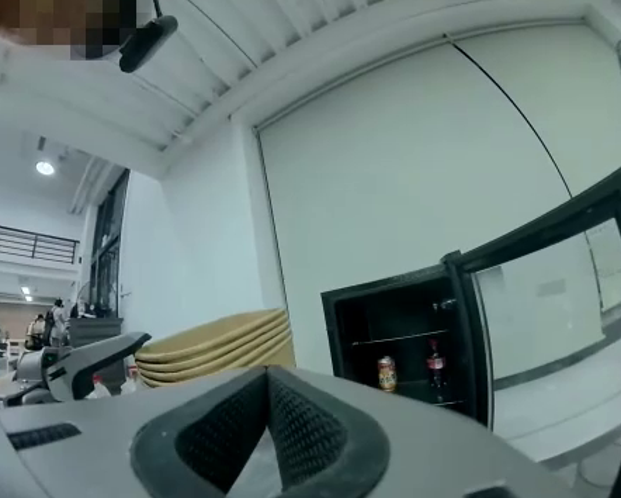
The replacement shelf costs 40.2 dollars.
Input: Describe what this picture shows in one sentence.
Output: A gripper's wide-angle camera looks across a bright, white-walled room toward a small black fridge holding a can and a bottle, with a stack of tan containers beside it.
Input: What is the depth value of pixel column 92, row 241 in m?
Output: 4.04 m
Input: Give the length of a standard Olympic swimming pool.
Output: 50 metres
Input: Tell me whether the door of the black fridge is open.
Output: Yes, it is open.
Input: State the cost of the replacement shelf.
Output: The replacement shelf costs 40.2 dollars.
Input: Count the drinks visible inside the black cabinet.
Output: There are two drinks inside the black cabinet.
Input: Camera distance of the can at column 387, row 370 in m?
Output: 0.70 m
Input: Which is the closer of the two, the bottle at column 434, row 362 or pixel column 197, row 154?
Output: the bottle at column 434, row 362
